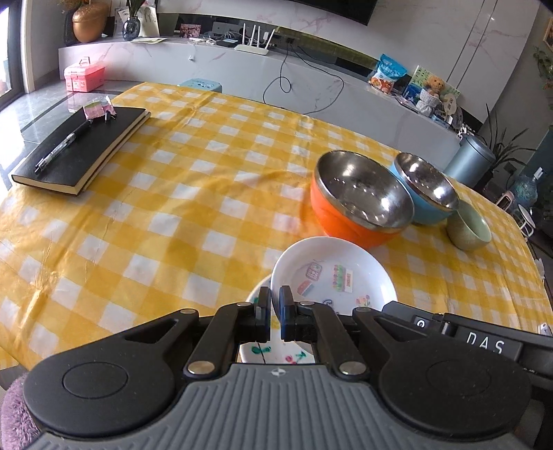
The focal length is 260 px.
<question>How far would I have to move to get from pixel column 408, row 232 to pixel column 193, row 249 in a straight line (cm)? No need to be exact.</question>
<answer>about 30 cm</answer>
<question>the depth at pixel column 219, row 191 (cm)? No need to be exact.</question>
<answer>about 31 cm</answer>
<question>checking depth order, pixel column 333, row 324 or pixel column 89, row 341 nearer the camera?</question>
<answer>pixel column 333, row 324</answer>
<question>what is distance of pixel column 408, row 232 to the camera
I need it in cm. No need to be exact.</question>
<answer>about 35 cm</answer>
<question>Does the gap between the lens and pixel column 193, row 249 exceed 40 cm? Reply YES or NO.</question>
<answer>NO</answer>
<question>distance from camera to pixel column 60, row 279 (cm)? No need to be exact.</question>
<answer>about 18 cm</answer>
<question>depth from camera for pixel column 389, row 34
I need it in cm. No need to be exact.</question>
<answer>about 117 cm</answer>
